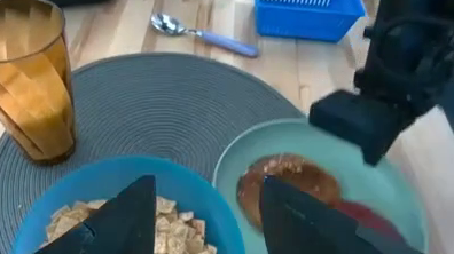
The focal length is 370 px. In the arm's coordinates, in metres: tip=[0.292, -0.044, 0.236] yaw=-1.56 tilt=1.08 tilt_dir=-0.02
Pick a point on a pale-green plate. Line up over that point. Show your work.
Pale-green plate: pixel (374, 185)
Spot straight below the gripper: below the image
Offset right in the image ≈ 0.216 m
Offset up in the image ≈ 0.156 m
Image right, in the arm's axes = (cos(yaw), sin(yaw)) = (cos(-1.56), sin(-1.56)) = (0.011, -1.000)
Image up, in the arm's axes = (-sin(yaw), cos(yaw)) = (1.000, 0.011)
Move = offset right · image right + offset up · image up = 0.216 · (0.011, -1.000) + 0.156 · (1.000, 0.011) = (0.158, -0.214) m
Goal = tip + move = (0.292, -0.044) + (0.158, -0.214) = (0.450, -0.258) m
Distance to move = √(0.158² + (-0.214)²) = 0.266 m
Lined up to begin with (within 0.02 m)? 0.266 ≥ 0.02, so no
